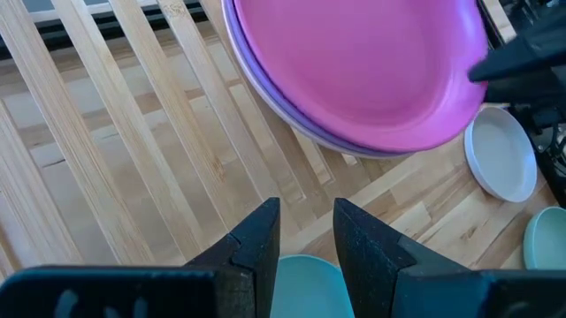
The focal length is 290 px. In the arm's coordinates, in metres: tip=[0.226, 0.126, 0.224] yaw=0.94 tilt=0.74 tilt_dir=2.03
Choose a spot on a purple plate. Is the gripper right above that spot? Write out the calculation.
Purple plate: pixel (295, 115)
Going straight down, the gripper lands at: (257, 224)
Gap right in the picture ~ 0.011 m
Gap up in the picture ~ 0.058 m
Picture right, in the arm's axes = (cos(yaw), sin(yaw)) = (cos(0.94), sin(0.94)) = (0.590, 0.808)
Picture up, in the arm's axes = (-sin(yaw), cos(yaw)) = (-0.808, 0.590)
Move = gap right * picture right + gap up * picture up = 0.011 * (0.590, 0.808) + 0.058 * (-0.808, 0.590) = (-0.040, 0.043) m
New position = tip + move = (0.226, 0.126) + (-0.040, 0.043) = (0.186, 0.169) m
Distance to move = sqrt((-0.040)**2 + 0.043**2) = 0.059 m
Lined up (within 0.02 m)? 0.059 >= 0.02, so no
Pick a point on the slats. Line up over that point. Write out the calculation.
Slats: pixel (87, 159)
Going straight down, the gripper lands at: (257, 224)
Gap right in the picture ~ -0.092 m
Gap up in the picture ~ 0.029 m
Picture right, in the arm's axes = (cos(yaw), sin(yaw)) = (cos(0.94), sin(0.94)) = (0.590, 0.808)
Picture up, in the arm's axes = (-sin(yaw), cos(yaw)) = (-0.808, 0.590)
Move = gap right * picture right + gap up * picture up = -0.092 * (0.590, 0.808) + 0.029 * (-0.808, 0.590) = (-0.078, -0.057) m
New position = tip + move = (0.226, 0.126) + (-0.078, -0.057) = (0.148, 0.069) m
Distance to move = sqrt((-0.078)**2 + (-0.057)**2) = 0.097 m
Lined up before the move (within 0.02 m)? 0.097 >= 0.02, so no
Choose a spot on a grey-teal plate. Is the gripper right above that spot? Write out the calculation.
Grey-teal plate: pixel (309, 287)
Going straight down, the gripper lands at: (257, 224)
Gap right in the picture ~ 0.121 m
Gap up in the picture ~ -0.061 m
Picture right, in the arm's axes = (cos(yaw), sin(yaw)) = (cos(0.94), sin(0.94)) = (0.590, 0.808)
Picture up, in the arm's axes = (-sin(yaw), cos(yaw)) = (-0.808, 0.590)
Move = gap right * picture right + gap up * picture up = 0.121 * (0.590, 0.808) + (-0.061) * (-0.808, 0.590) = (0.121, 0.062) m
New position = tip + move = (0.226, 0.126) + (0.121, 0.062) = (0.347, 0.188) m
Distance to move = sqrt(0.121**2 + 0.062**2) = 0.136 m
Lined up (within 0.02 m)? 0.136 >= 0.02, so no
